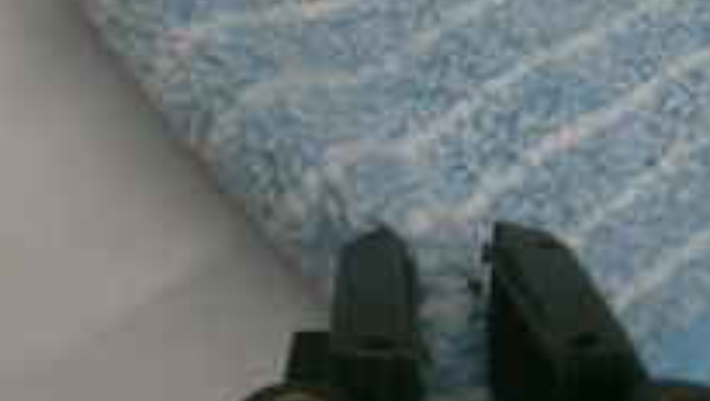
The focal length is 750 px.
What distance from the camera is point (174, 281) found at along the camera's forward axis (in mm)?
122

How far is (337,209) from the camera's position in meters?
0.10

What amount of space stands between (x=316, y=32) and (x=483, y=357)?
0.187 feet

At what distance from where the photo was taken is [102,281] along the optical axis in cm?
12.0

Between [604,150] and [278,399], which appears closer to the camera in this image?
[278,399]

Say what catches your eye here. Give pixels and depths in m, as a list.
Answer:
- cloth (503, 95): 0.125 m

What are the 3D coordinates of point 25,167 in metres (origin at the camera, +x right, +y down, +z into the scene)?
(-0.055, -0.005, 0.127)

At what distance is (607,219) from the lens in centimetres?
11.6

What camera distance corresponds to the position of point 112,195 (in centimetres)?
12.7

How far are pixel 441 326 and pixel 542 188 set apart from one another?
34 mm

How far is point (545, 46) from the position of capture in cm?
13.4

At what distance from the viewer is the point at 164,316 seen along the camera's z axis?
0.390 feet

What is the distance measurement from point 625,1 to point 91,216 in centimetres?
10.6

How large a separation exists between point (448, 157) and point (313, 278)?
1.15 inches

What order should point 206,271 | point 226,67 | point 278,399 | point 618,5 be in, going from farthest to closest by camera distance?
1. point 618,5
2. point 206,271
3. point 226,67
4. point 278,399

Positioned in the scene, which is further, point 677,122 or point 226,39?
point 677,122

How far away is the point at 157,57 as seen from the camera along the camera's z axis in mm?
103

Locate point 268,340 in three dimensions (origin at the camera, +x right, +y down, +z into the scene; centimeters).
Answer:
(-1.4, 2.3, 11.9)
